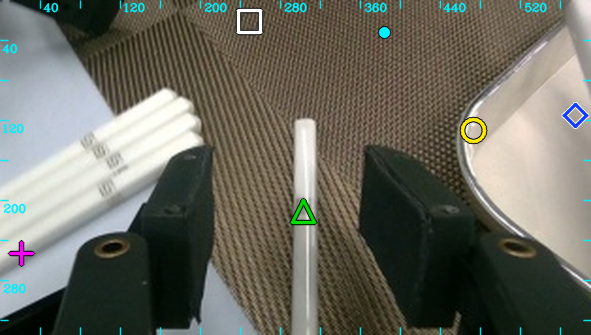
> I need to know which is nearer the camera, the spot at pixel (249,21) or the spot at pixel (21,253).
The spot at pixel (21,253).
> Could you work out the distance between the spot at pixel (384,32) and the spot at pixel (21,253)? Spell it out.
One hundred fifty-six millimetres.
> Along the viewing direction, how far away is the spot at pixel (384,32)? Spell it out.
One hundred seventy-one millimetres.
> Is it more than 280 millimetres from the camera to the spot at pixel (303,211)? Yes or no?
No.
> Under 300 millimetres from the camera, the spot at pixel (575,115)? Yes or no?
Yes.
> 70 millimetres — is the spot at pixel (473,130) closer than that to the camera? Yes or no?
No.
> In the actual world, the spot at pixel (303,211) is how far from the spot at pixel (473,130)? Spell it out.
Fifty-six millimetres.
